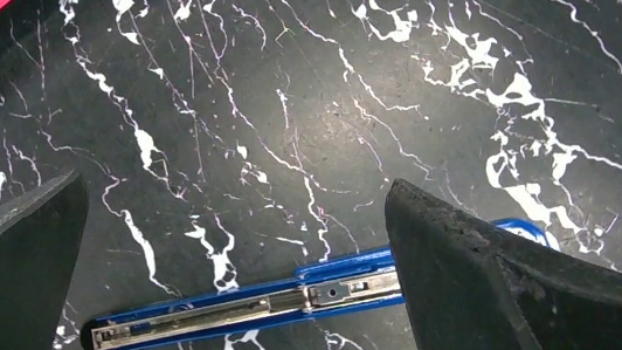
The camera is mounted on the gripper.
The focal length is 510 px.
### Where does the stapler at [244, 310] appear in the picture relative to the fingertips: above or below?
The stapler at [244, 310] appears below the fingertips in the picture.

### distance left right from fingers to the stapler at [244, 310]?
About 0.5 cm right.

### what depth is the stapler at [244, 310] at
The camera is 30.3 cm from the stapler at [244, 310].

